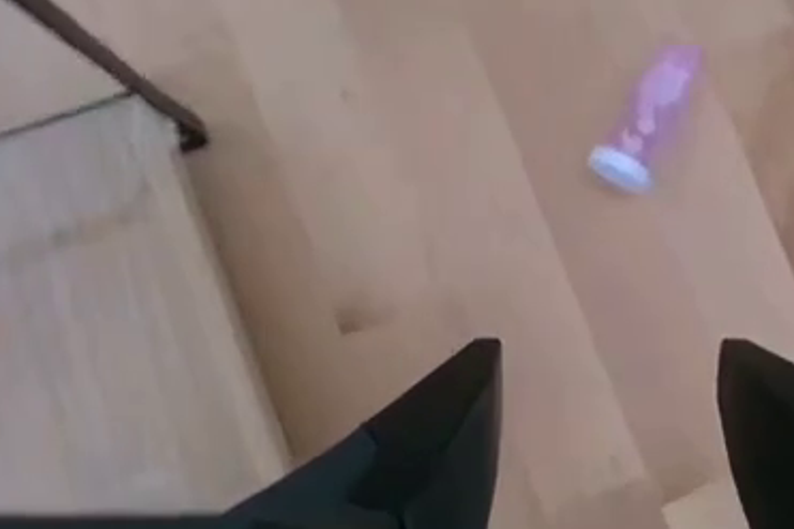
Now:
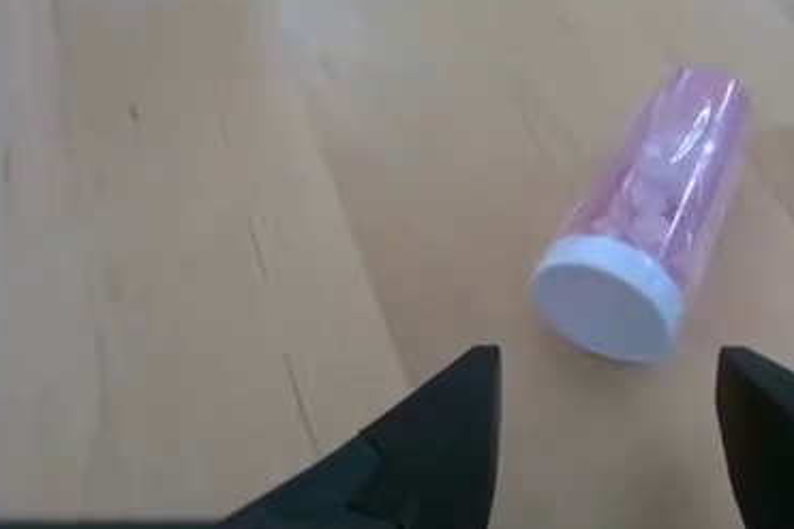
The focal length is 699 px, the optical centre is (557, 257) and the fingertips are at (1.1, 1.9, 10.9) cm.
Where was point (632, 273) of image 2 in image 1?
[630, 169]
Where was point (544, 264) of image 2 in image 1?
[593, 156]
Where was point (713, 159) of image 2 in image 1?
[680, 98]
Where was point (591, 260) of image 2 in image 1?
[613, 163]
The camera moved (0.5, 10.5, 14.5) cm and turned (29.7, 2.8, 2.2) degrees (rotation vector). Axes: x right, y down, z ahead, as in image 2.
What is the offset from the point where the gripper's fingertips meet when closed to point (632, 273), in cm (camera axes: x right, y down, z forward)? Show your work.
Same point in image 1: (630, 169)
Lens distortion: small
With the camera's turn undone = (630, 169) rotated by (-29.7, -2.8, -2.2) degrees = (603, 544)
Parallax in y = 544 - 273 = 271 px
Pixels from centre = 544 - 257 = 287 px
Depth = (focal length * move down - pixels from centre * move ahead) / parallax = (699 * 10.5 - 287 * 14.5) / 271 = (7339.5 - 4161.5) / 271 = 3178 / 271 = 11.7 cm
Right of the camera = (x - centre x) * depth / focal length = (632 - 557) * 11.7 / 699 = 1.3 cm
Down from the camera = (y - centre y) * depth / focal length = (273 - 257) * 11.7 / 699 = 0.3 cm
Offset = (right, down, depth) - fingertips = (1.3, 0.3, 11.7) - (1.1, 1.9, 10.9) = (0.2, -1.6, 0.8) cm
Between the fingers? maybe
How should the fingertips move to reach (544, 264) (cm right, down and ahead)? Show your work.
Same point in image 1: (593, 156)
Lens distortion: small
With the camera's turn undone = (593, 156) rotated by (-29.7, -2.8, -2.2) degrees = (562, 531)
Parallax in y = 531 - 264 = 267 px
Pixels from centre = 531 - 257 = 274 px
Depth = (focal length * move down - pixels from centre * move ahead) / parallax = (699 * 10.5 - 274 * 14.5) / 267 = (7339.5 - 3973) / 267 = 3366.5 / 267 = 12.6 cm
Right of the camera = (x - centre x) * depth / focal length = (544 - 557) * 12.6 / 699 = -0.2 cm
Down from the camera = (y - centre y) * depth / focal length = (264 - 257) * 12.6 / 699 = 0.1 cm
Offset = (right, down, depth) - fingertips = (-0.2, 0.1, 12.6) - (1.1, 1.9, 10.9) = (-1.3, -1.8, 1.7) cm
Between the fingers? no
